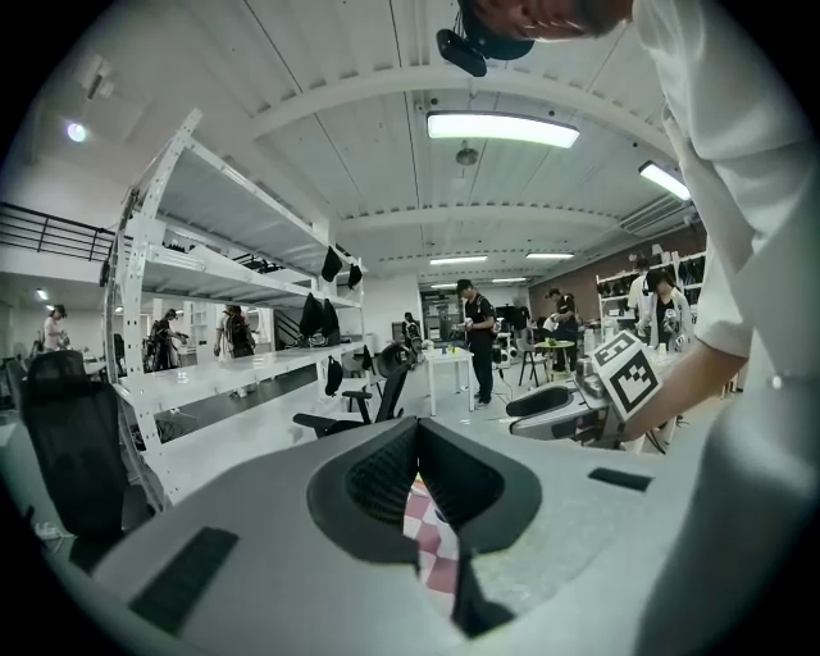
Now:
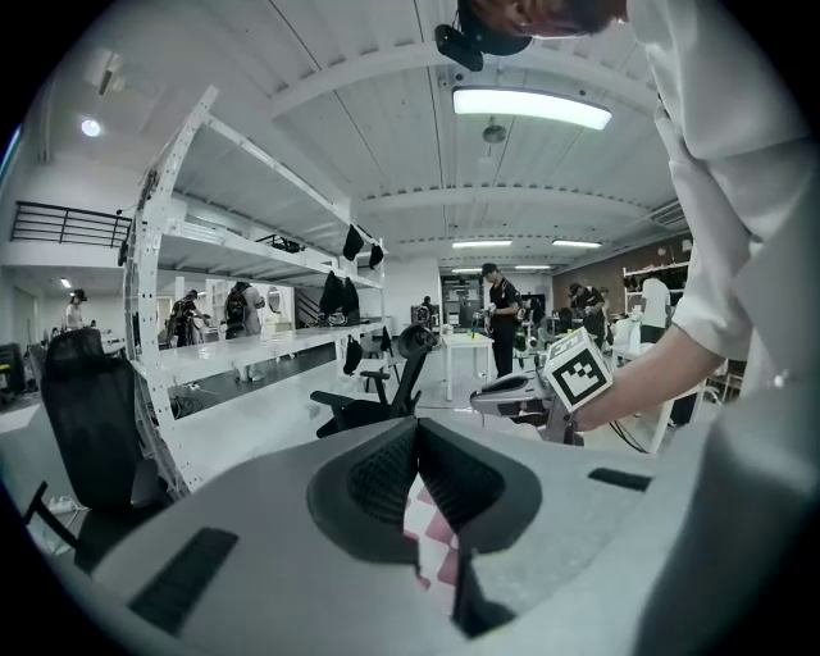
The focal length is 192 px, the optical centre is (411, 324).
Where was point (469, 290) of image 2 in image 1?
[449, 304]
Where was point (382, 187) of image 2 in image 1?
[360, 207]
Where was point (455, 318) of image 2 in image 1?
[436, 333]
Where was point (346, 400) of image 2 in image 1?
[329, 421]
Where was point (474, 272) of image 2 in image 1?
[453, 287]
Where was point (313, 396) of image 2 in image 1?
[295, 418]
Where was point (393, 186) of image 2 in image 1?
[371, 206]
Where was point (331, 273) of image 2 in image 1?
[310, 295]
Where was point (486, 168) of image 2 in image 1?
[460, 188]
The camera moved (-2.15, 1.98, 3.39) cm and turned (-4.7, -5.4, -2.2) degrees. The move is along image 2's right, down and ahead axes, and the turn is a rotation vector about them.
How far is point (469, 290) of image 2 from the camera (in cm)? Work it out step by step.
Match in image 1: (449, 304)
Lens distortion: small
With the camera's turn undone = (449, 304) rotated by (4.7, 5.4, 2.2) degrees = (470, 289)
Parallax in x = 470 - 469 = 1 px, too small to triangulate
Depth by eye ≈ 447.0 cm
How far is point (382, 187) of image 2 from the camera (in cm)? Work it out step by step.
Match in image 1: (360, 207)
Lens distortion: too large to triangulate
Depth by eye ≈ 231.5 cm
